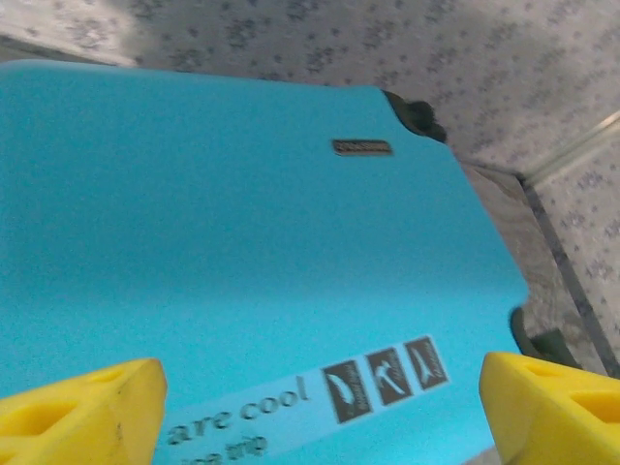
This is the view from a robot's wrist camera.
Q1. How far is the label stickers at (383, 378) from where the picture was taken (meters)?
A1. approximately 0.204m

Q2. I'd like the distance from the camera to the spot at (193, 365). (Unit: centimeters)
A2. approximately 16.8cm

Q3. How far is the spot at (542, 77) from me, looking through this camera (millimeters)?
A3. approximately 631mm

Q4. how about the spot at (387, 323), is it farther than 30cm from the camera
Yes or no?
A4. no

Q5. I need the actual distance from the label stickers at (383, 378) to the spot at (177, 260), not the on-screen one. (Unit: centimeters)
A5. approximately 12.5cm

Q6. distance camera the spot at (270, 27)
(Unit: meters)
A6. approximately 0.488m

